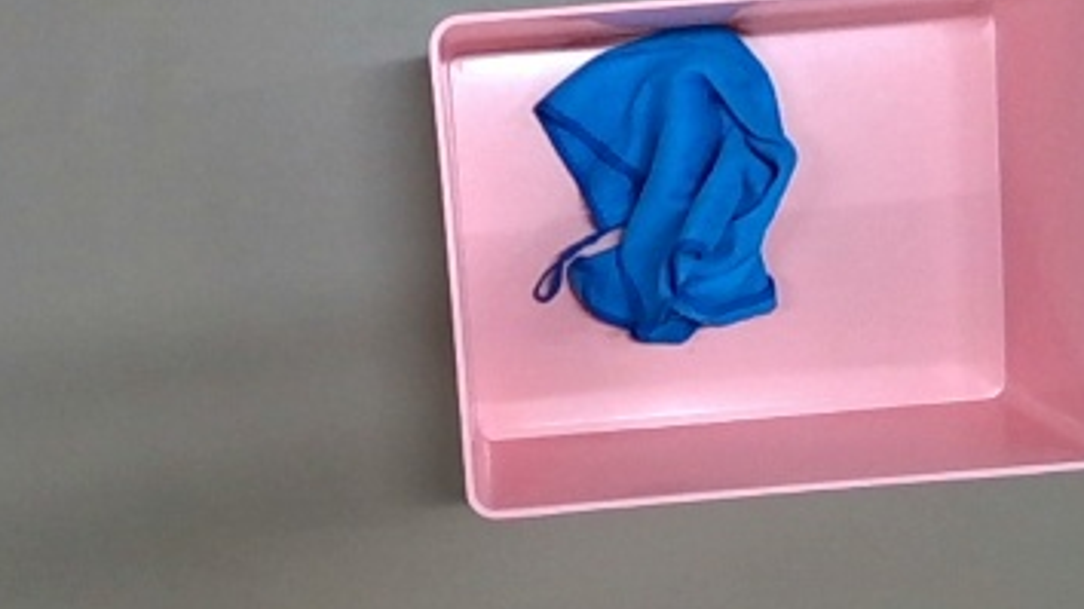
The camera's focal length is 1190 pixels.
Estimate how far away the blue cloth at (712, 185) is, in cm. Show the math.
True span ≈ 10.6 cm
Opposite edges: (580, 185), (785, 185)
Span in the image = 785 - 580 = 205 px
Depth = focal length × true span / span in the image = 1190 × 10.6 / 205 = 61.5 cm
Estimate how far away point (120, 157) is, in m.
0.65
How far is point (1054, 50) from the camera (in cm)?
58.9
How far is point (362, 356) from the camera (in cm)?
66.5
